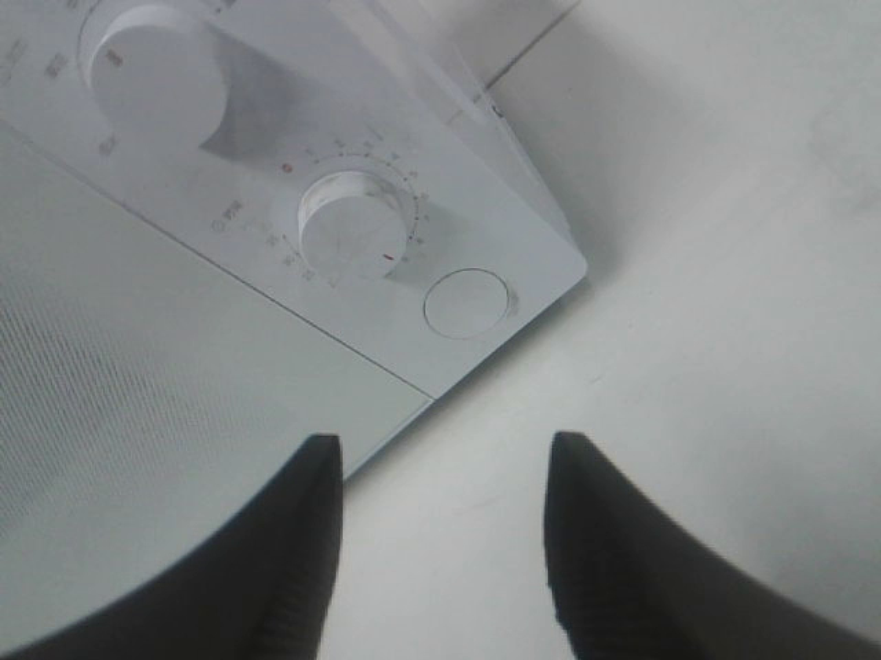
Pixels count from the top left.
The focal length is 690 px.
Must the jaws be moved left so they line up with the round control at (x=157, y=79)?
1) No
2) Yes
2)
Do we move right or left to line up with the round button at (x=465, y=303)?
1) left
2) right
2)
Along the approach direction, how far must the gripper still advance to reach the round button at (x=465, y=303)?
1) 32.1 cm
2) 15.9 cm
2)
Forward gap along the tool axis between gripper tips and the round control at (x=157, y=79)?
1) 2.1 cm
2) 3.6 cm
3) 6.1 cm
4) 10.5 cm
4)
